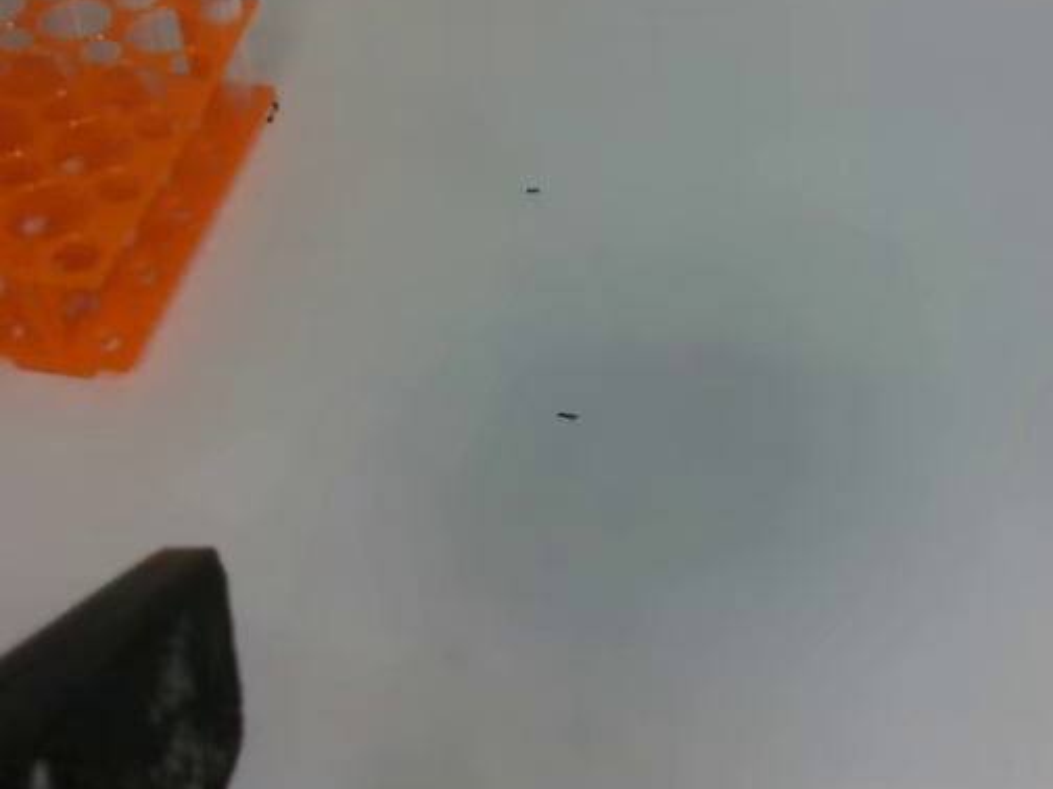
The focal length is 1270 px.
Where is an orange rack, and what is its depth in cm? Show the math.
Location: (128, 132)
Edges: (136, 13), (136, 360)
Apparent size = 360 - 13 = 347 px
True size ~ 13.9 cm
Depth = focal length * true size / apparent size = 1270 * 13.9 / 347 = 50.9 cm
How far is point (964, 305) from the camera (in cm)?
53.3
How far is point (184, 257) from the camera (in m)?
0.501
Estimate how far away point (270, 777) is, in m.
0.375
